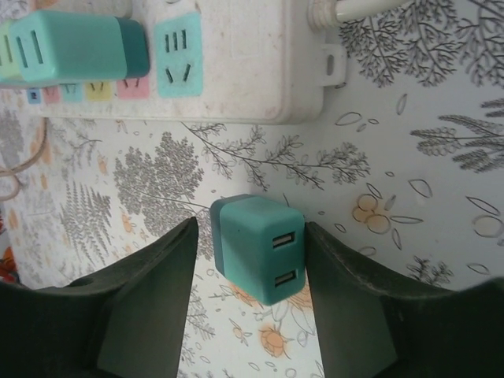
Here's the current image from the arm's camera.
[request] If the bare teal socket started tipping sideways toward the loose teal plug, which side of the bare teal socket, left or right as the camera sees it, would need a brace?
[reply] right
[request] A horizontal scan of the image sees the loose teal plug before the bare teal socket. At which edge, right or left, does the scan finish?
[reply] left
